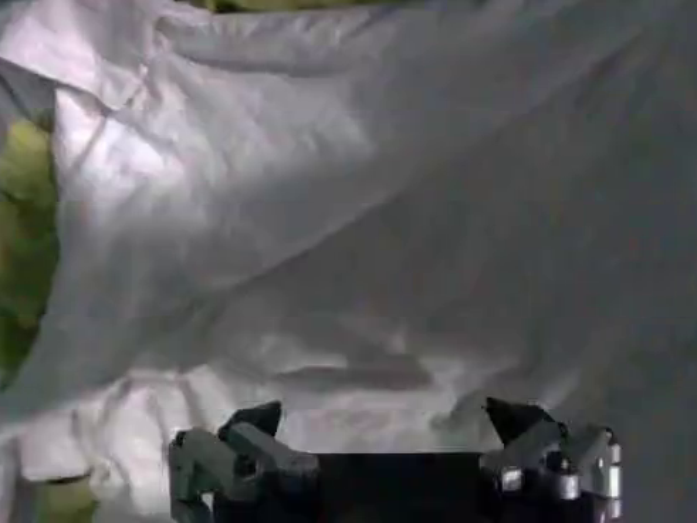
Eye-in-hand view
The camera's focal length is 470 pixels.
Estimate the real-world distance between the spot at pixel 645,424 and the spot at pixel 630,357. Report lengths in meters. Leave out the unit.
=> 0.036
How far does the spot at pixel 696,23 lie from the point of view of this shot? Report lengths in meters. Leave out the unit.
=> 0.269
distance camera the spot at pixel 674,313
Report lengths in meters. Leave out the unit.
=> 0.256
